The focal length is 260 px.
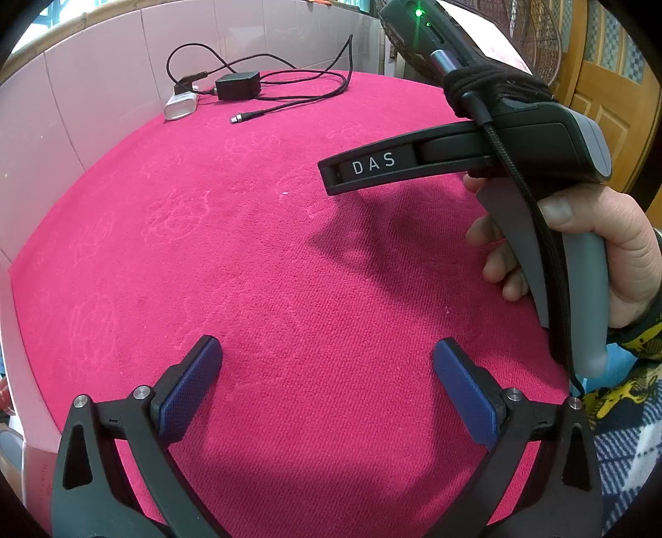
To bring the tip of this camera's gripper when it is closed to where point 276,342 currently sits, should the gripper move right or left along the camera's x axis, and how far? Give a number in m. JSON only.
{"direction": "left", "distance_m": 0.024}

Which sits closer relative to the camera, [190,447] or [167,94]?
[190,447]

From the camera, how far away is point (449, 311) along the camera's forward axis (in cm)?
12.4

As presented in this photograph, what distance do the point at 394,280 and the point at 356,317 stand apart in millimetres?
30

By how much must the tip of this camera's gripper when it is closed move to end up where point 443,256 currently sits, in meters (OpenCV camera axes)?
(0.070, -0.044, 0.013)

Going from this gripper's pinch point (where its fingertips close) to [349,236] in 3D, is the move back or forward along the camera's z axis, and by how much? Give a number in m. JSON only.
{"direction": "forward", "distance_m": 0.022}

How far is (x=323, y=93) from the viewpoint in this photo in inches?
12.52

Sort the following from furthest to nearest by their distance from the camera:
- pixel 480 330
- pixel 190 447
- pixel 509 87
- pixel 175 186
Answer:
pixel 175 186 → pixel 480 330 → pixel 190 447 → pixel 509 87

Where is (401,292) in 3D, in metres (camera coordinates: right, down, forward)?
(0.039, 0.011, 0.131)

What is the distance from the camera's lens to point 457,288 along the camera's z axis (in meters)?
0.132

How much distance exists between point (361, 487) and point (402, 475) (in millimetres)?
18

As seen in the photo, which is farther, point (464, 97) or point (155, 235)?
point (155, 235)

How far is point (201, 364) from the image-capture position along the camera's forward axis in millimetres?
89

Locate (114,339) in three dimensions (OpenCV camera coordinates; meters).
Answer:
(-0.128, 0.041, 0.109)

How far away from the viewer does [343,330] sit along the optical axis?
0.119 metres

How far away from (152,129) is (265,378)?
0.422 m

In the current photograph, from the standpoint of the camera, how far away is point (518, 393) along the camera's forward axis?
6.3cm

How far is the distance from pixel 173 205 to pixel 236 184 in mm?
55

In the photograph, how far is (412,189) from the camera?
0.179 meters

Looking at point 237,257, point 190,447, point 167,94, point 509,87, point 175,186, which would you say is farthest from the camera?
point 167,94

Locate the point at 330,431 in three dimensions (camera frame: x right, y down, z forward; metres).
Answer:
(0.001, 0.068, 0.093)

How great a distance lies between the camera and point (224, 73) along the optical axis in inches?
16.86

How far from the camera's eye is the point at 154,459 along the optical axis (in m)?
0.038

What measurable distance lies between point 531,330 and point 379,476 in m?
0.118

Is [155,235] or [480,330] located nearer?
[480,330]

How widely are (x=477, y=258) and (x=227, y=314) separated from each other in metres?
0.151

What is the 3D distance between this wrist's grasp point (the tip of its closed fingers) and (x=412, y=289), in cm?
5.2
